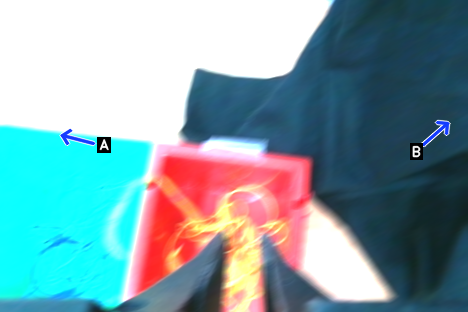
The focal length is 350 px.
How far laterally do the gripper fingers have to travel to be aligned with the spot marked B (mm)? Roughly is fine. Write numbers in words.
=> one hundred thirty-one millimetres to the right
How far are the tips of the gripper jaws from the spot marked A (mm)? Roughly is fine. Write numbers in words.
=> one hundred ninety-eight millimetres
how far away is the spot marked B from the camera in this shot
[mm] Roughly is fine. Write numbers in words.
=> two hundred thirty-two millimetres
